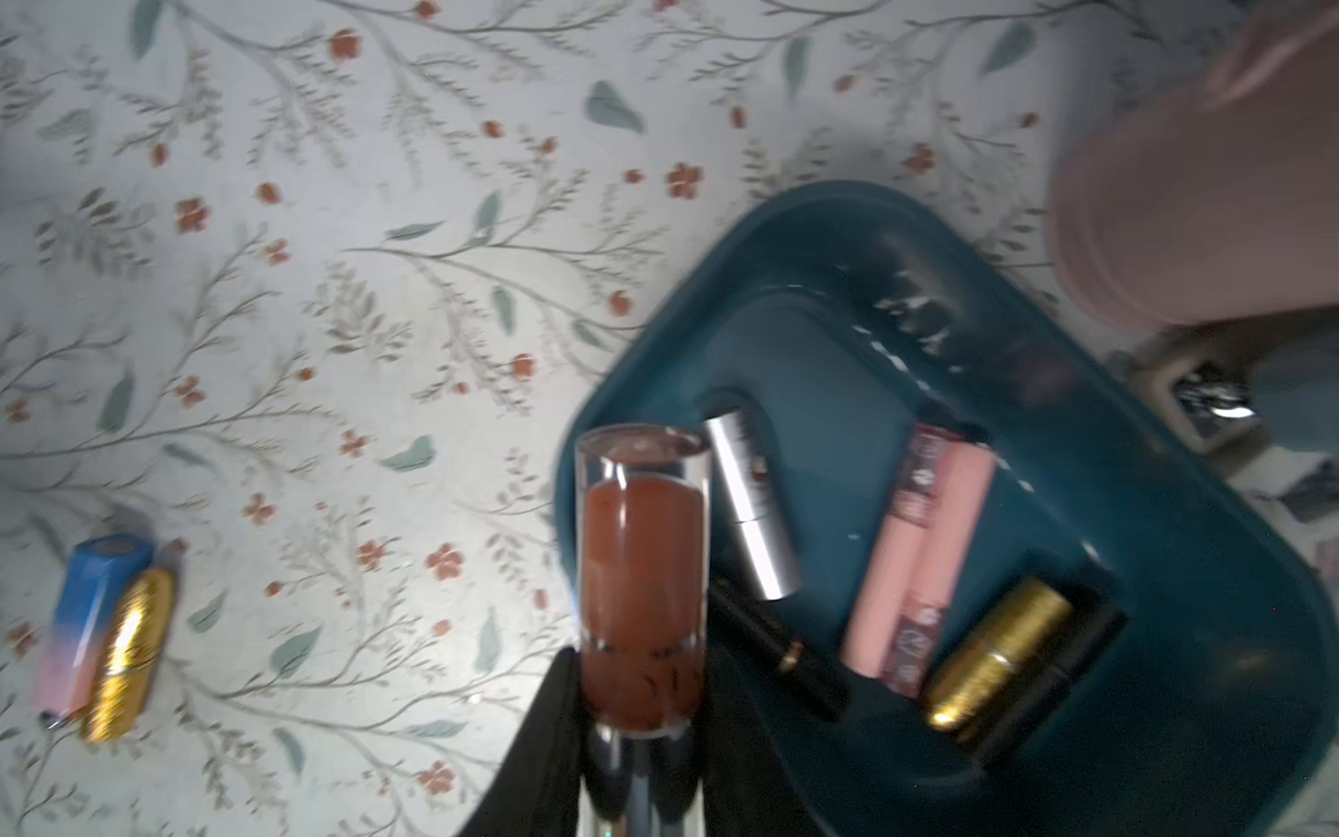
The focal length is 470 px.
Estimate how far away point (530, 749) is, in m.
0.068
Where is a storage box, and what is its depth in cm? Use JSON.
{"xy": [1195, 579], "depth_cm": 17.7}
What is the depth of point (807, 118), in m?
0.215
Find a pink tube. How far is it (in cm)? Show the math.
Position in the image: (926, 561)
Edge pixels: (876, 678), (959, 436)
Size in the image = √((959 - 876)² + (678 - 436)²) = 256 px
True size ≈ 10.2 cm
Distance from the camera = focal length × true size / size in the image = 470 × 10.2 / 256 = 18.7 cm
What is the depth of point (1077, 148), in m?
0.209
